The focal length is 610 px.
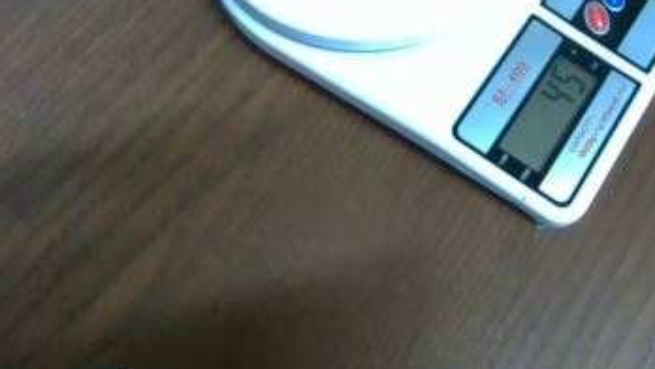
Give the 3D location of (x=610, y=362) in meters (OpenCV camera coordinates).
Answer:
(0.107, 0.068, 0.216)

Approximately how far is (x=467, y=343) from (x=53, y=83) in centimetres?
21.4

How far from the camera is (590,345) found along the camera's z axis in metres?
0.219

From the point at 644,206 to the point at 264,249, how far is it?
0.157m

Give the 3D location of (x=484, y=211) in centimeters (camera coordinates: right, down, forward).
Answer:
(6.5, 1.1, 24.5)

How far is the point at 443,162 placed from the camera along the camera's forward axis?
0.836ft

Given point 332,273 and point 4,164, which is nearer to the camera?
point 332,273

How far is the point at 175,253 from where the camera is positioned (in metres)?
0.259

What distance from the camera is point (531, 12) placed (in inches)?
9.86

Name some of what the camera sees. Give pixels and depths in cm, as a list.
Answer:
- display [558, 91]: 24.0 cm

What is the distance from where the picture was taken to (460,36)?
25.0cm

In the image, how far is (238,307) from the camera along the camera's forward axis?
9.71 inches

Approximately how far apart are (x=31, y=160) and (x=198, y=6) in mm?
99

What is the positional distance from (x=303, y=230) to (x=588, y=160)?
0.387 feet

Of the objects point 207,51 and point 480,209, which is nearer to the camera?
point 480,209

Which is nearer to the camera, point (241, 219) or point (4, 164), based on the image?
point (241, 219)

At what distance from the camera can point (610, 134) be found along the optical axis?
0.764 feet

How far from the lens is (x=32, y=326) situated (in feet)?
0.843
